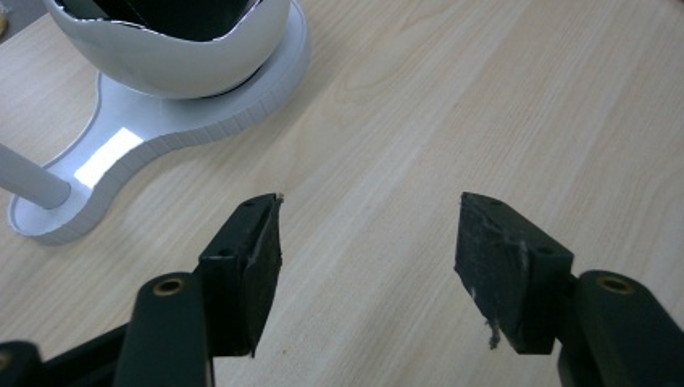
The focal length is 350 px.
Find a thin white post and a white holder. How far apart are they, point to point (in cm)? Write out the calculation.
Thin white post: pixel (26, 181), depth: about 19.7 cm
White holder: pixel (152, 131), depth: about 23.0 cm
Difference in the image plane: about 6.4 cm
Depth difference = 23.0 - 19.7 = 3.3 cm
Straight-line distance = sqrt(difference in the image plane^2 + depth difference^2) = sqrt(6.4^2 + 3.3^2) = 7.2 cm
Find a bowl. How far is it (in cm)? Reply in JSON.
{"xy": [178, 49], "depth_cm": 17.4}
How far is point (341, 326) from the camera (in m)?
0.17
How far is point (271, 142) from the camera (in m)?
0.23
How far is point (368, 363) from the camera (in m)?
0.16
